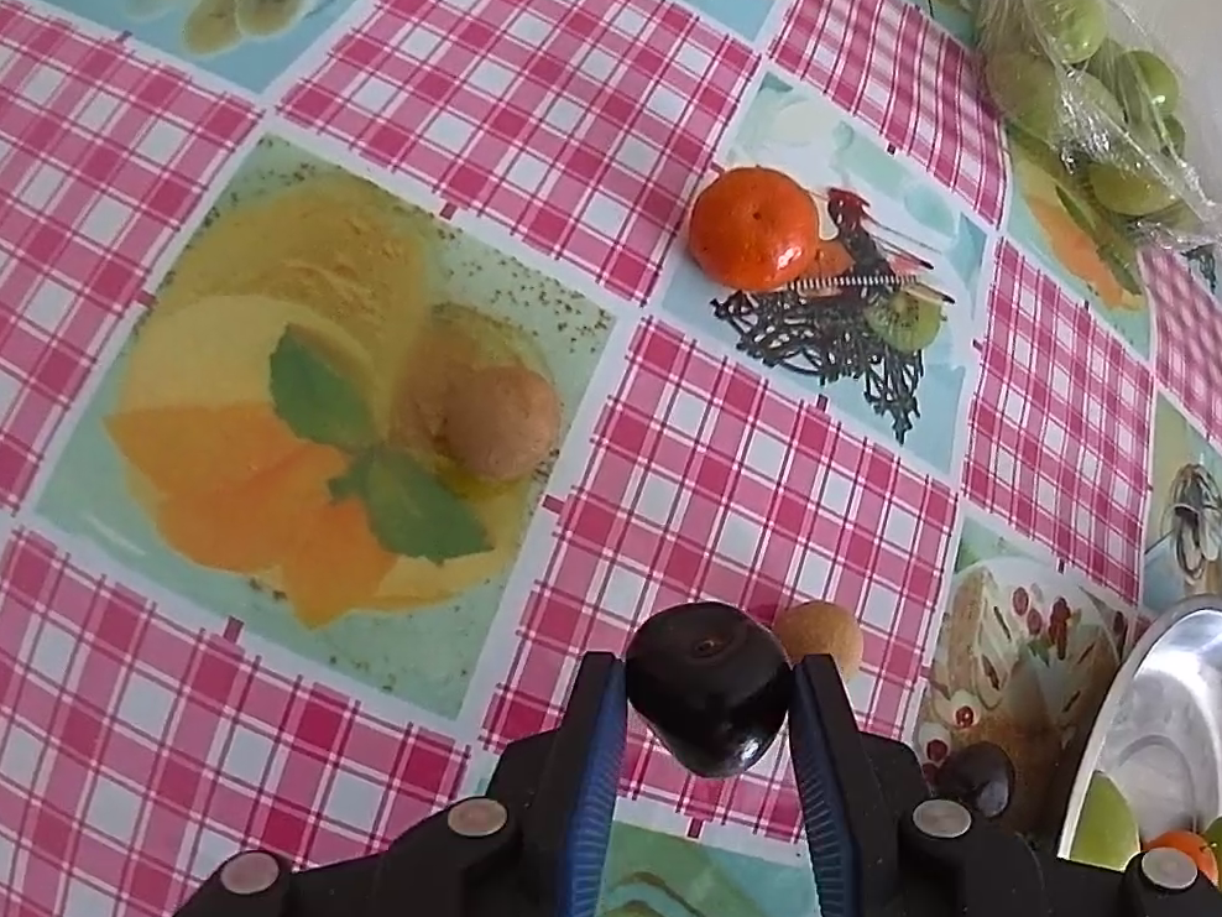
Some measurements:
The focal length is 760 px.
Prompt: gripper aperture needed for the dark plum seen at (711, 706)? Roughly is fine.
Response: The width across the dark plum seen at (711, 706) works out to 1 in.

Prompt: Taking depth into account, what's the distance between the checked table seen at (489, 60) and the dark plum seen at (711, 706)? Roughly is fine.
Response: A string stretched from the checked table seen at (489, 60) to the dark plum seen at (711, 706) would measure 8 in.

Prompt: closest to cam between the dark plum seen at (711, 706) and the checked table seen at (489, 60)?
Response: Comparing the dark plum seen at (711, 706) with the checked table seen at (489, 60), the nearer to the camera is the dark plum.

